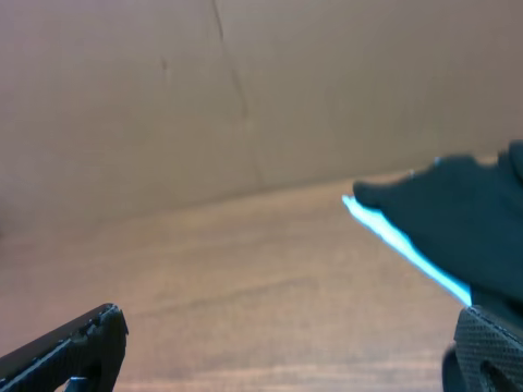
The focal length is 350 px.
How far forward is the black garment at (519, 223), measured from the fingertips along where the gripper points?

Approximately 28.5 centimeters.

Where's the black garment at (519, 223) relative to the claw, left or right?

For the black garment at (519, 223), it's right.

